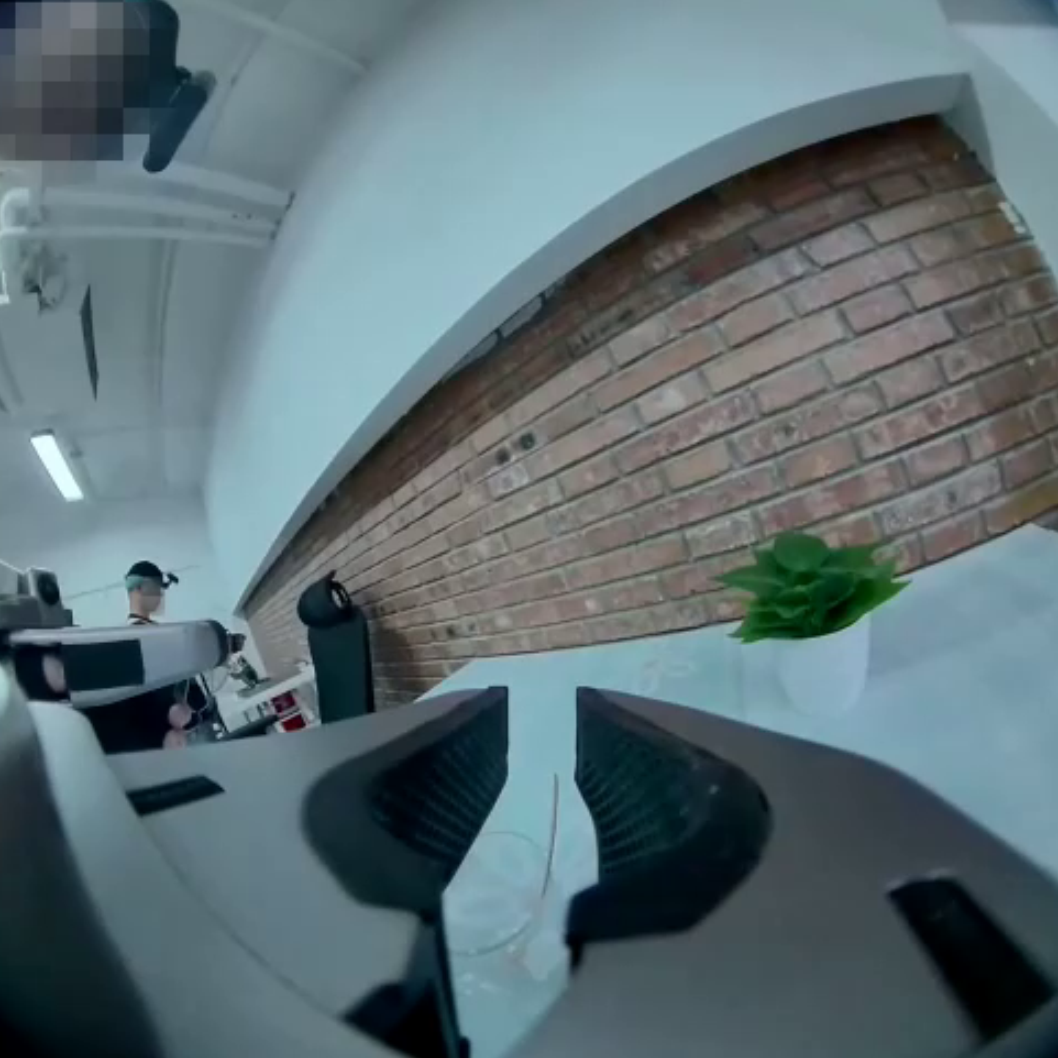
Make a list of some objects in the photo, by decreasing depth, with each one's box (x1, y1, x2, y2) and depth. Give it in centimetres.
black office chair: [297, 572, 374, 724], 99.1 cm
green potted plant: [719, 532, 908, 713], 21.5 cm

